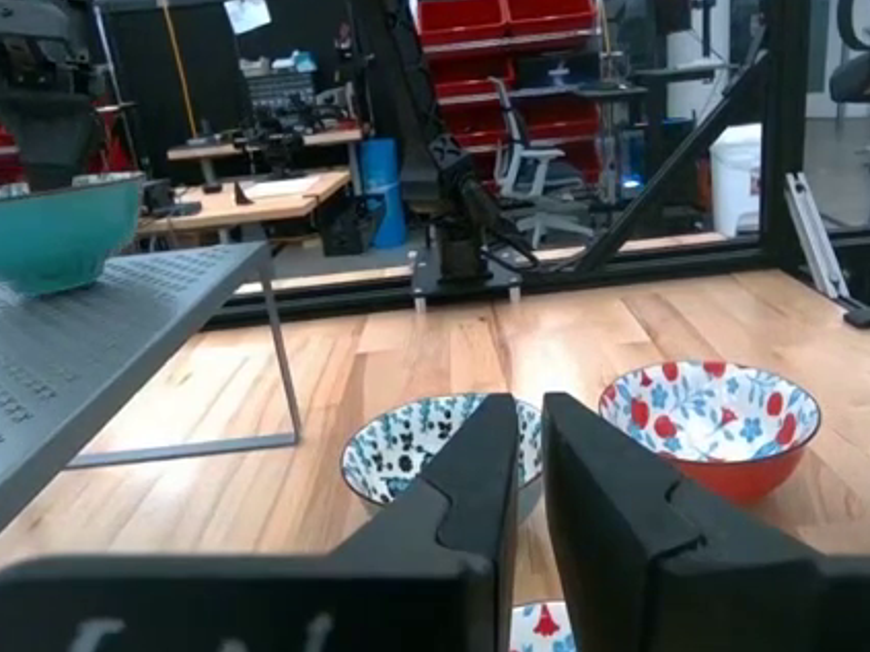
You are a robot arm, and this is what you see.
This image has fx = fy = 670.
**Which way do you shift the gripper sideways to widen the gap between it and the red-flowered mini bowl located at (x=720, y=416)?**
left

**Would the teal bowl located at (x=35, y=241) remain out of reach after the fingertips travel 5 in straight toward it? (yes/no)**
yes

**Is 5 in of forward travel too little to carry the fingertips to the point where they line up with the red-flowered mini bowl located at (x=720, y=416)? (yes/no)**
yes

